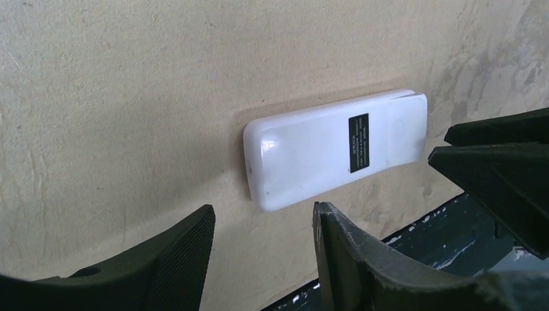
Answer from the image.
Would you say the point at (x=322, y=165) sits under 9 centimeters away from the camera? no
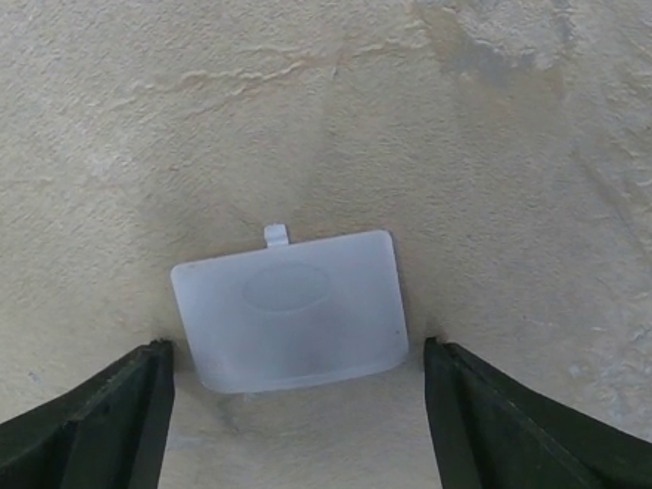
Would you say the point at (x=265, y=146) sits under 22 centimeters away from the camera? yes
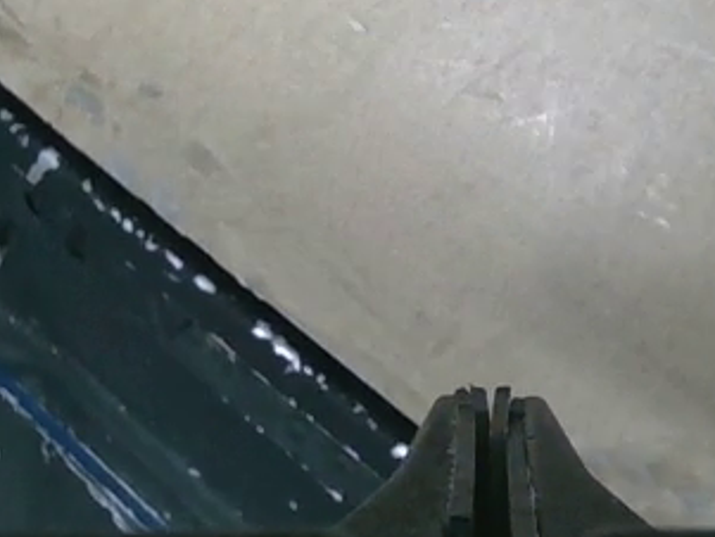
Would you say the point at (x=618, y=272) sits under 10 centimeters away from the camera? no
